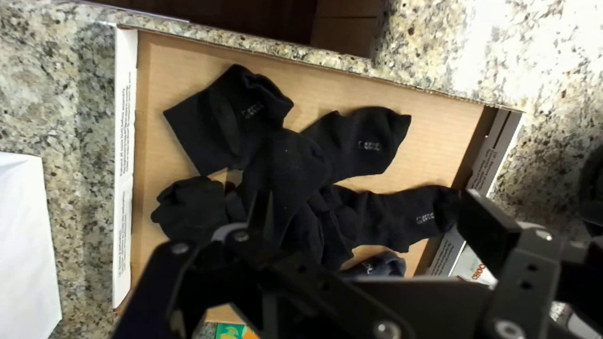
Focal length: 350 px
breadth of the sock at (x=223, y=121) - 0.08 m.
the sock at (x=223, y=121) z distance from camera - 0.36 m.
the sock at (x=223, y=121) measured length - 0.12 m.
